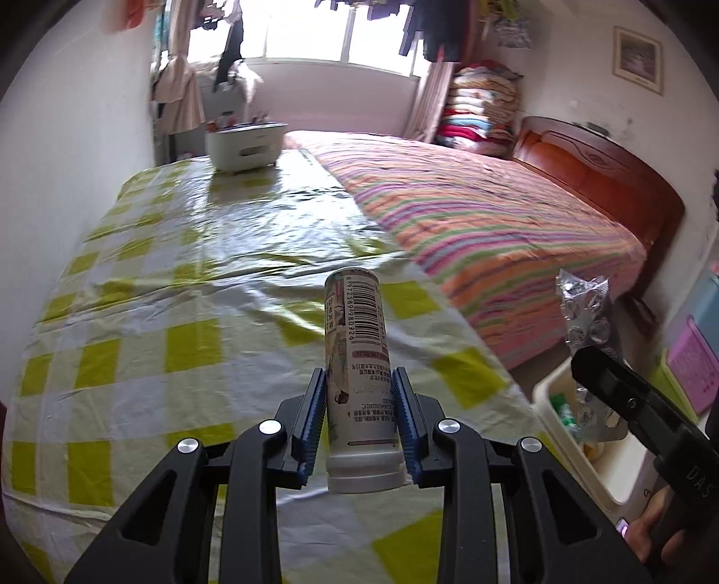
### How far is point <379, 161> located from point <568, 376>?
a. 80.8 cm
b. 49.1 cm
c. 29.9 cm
a. 80.8 cm

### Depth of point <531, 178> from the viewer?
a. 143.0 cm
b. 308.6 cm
a. 143.0 cm

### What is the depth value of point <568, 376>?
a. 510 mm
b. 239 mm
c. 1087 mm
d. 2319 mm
b. 239 mm

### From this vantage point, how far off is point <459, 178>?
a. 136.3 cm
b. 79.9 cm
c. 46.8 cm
b. 79.9 cm

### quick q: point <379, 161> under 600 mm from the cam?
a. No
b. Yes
a. No

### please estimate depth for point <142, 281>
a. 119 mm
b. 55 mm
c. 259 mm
c. 259 mm

